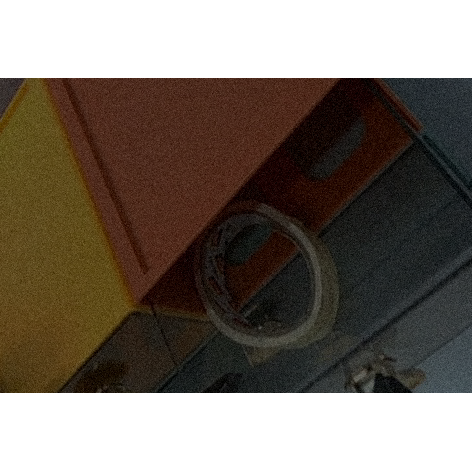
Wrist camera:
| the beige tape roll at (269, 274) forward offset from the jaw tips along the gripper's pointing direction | 14.0 cm |
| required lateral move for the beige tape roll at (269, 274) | Left |
